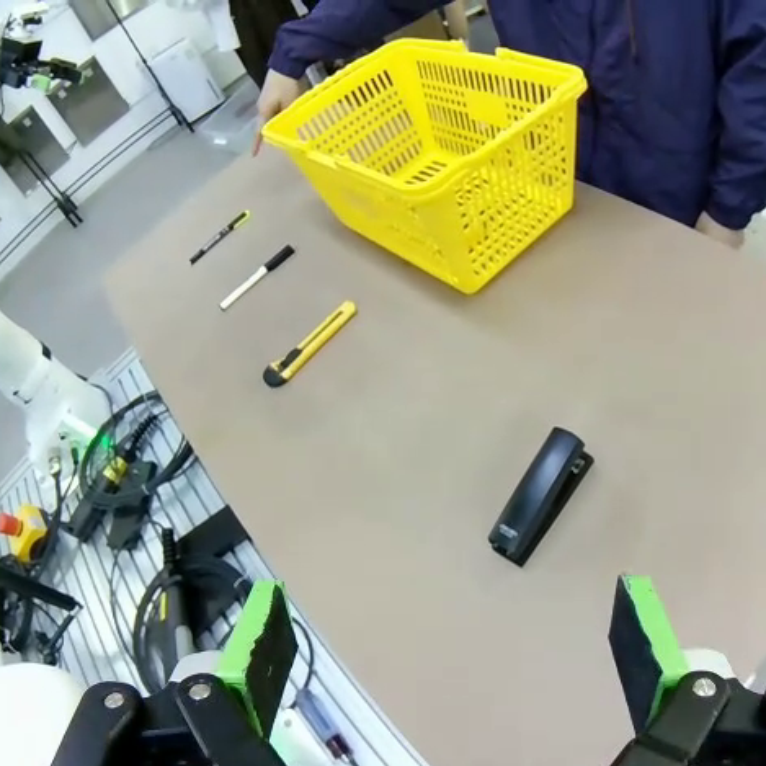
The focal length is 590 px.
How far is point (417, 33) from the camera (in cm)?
194.2
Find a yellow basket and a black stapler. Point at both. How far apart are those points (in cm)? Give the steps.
Yellow basket: at (436, 146), depth: about 84.1 cm
Black stapler: at (561, 464), depth: about 48.1 cm
Offset in the image plane: about 45.6 cm
Depth offset = 84.1 - 48.1 = 36.0 cm
Total distance = sqrt(offset in the image plane^2 + depth offset^2) = sqrt(45.6^2 + 36.0^2) = 58.1 cm
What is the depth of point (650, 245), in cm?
64.5
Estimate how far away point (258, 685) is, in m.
0.11
